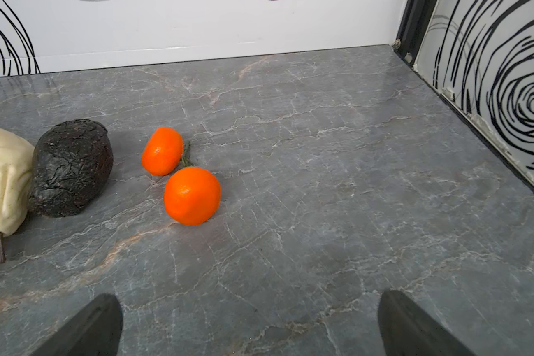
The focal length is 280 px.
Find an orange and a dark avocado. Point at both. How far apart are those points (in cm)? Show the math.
Orange: at (193, 192), depth ≈ 20.2 cm
Dark avocado: at (72, 156), depth ≈ 21.9 cm
Gap across the image ≈ 10.2 cm
Depth gap = 21.9 - 20.2 = 1.7 cm
Straight-line distance = √(gap across the image² + depth gap²) = √(10.2² + 1.7²) = 10.3 cm
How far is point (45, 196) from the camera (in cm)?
21.1
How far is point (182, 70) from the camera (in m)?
0.408
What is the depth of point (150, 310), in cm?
18.1
